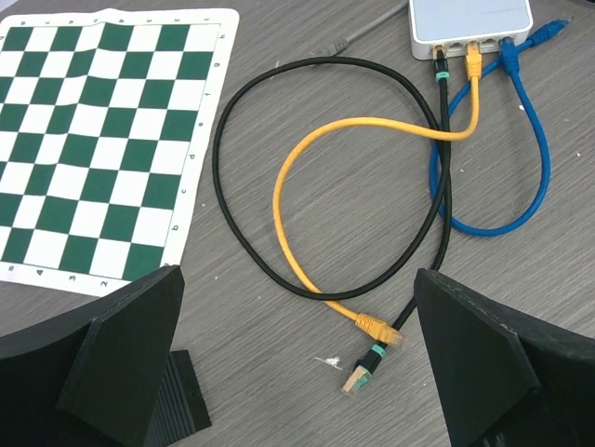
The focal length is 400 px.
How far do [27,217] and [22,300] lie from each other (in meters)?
0.09

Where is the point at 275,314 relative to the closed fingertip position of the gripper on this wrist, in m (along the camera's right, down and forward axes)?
(-0.018, 0.059, 0.196)

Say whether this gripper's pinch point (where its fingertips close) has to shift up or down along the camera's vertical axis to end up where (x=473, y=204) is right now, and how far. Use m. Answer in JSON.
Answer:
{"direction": "up", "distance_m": 0.035}

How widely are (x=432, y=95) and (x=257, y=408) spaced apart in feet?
1.04

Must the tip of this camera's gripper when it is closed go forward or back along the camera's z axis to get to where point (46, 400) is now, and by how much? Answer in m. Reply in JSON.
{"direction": "back", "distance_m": 0.078}

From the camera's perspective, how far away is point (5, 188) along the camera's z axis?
445 mm

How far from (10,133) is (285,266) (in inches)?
14.53

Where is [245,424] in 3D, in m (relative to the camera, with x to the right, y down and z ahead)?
(-0.042, 0.163, 0.325)

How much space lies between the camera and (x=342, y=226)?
0.36 metres

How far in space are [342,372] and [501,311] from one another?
0.25 meters

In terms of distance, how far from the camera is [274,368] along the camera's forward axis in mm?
333

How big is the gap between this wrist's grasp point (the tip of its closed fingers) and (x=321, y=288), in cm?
20.0

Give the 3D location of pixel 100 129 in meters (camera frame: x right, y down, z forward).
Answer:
(-0.215, -0.102, 0.441)

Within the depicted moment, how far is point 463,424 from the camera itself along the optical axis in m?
0.10

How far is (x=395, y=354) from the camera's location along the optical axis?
1.040 feet

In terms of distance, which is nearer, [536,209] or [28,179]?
[536,209]

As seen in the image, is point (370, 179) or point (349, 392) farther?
point (370, 179)

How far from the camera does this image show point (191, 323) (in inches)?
14.14

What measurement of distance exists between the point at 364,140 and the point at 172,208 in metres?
0.20

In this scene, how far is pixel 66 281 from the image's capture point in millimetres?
396

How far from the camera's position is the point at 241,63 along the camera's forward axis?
1.409 ft

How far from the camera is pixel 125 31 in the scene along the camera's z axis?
47.7 centimetres

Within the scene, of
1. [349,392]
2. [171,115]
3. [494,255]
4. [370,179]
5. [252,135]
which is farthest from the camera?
[171,115]

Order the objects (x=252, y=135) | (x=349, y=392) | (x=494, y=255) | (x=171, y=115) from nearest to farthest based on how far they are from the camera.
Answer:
(x=349, y=392), (x=494, y=255), (x=252, y=135), (x=171, y=115)

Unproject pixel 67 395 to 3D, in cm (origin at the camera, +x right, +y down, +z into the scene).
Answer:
(-4.5, 3.3, 7.8)

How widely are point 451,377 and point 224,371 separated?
0.27 metres

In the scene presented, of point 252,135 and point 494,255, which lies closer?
point 494,255
